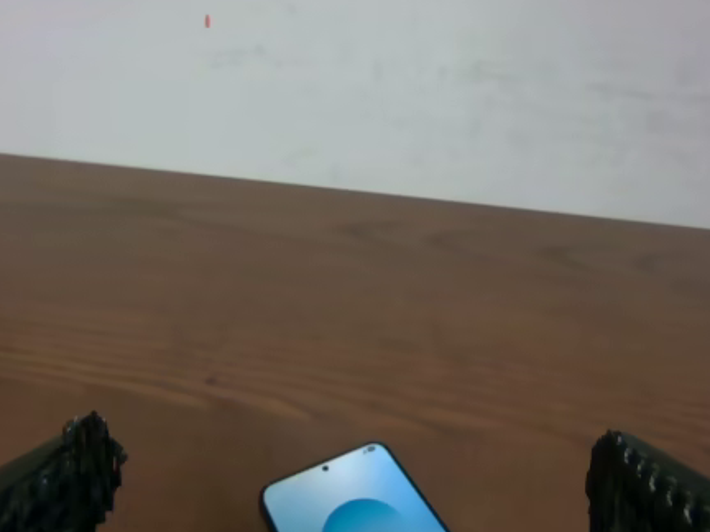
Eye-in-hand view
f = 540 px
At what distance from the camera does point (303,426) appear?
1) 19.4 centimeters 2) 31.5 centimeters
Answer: 2)
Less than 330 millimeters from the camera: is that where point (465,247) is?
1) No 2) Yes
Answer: 1)
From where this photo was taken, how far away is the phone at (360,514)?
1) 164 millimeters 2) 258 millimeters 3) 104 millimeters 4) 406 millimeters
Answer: 2)
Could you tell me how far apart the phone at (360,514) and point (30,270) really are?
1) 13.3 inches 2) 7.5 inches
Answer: 1)
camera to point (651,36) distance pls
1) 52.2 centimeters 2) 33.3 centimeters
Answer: 1)
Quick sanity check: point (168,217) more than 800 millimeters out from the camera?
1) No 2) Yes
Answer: 1)
